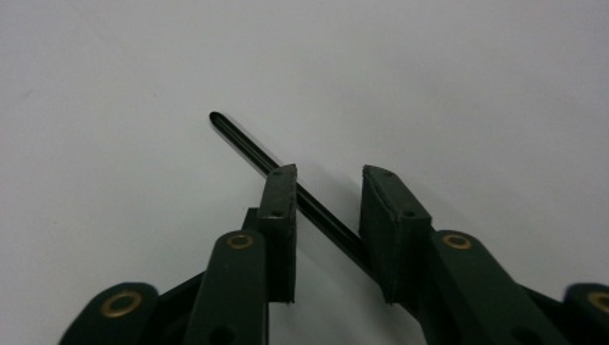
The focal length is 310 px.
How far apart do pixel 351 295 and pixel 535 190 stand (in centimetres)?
7.8

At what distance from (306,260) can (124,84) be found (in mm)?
105

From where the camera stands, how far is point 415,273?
7.0cm

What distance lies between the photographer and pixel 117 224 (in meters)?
0.111

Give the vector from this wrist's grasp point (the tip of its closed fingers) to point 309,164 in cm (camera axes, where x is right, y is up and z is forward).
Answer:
(-0.7, 0.9, 0.6)

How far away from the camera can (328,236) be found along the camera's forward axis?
0.109 m

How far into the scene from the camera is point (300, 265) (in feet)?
0.346

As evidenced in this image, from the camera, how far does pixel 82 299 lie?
102 mm

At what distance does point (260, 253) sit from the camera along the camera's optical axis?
6.4cm

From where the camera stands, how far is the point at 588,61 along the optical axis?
0.135m

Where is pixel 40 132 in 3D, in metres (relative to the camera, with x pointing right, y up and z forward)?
(-0.105, 0.016, 0.123)

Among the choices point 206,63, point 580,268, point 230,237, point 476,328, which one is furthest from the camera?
point 206,63

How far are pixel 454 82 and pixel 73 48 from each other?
0.548 feet

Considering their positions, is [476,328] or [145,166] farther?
[145,166]

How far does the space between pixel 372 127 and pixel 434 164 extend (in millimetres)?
27

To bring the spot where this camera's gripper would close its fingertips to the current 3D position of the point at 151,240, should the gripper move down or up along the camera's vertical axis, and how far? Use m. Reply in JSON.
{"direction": "down", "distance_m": 0.017}

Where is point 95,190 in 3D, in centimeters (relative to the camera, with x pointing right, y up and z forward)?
(-7.7, -0.7, 11.5)

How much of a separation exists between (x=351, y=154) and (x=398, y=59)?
0.051 m

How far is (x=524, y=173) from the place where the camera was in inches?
4.60

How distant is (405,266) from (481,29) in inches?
4.96

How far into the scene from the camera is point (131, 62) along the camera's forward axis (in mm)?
135

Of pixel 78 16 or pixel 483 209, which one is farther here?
pixel 78 16

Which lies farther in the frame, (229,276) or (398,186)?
(398,186)

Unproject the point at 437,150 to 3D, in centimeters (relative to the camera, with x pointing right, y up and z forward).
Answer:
(5.1, 0.8, 12.0)

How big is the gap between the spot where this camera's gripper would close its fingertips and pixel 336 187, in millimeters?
4

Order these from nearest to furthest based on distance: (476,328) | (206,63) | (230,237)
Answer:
(476,328)
(230,237)
(206,63)

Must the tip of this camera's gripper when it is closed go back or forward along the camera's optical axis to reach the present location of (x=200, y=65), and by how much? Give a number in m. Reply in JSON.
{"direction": "forward", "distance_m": 0.022}
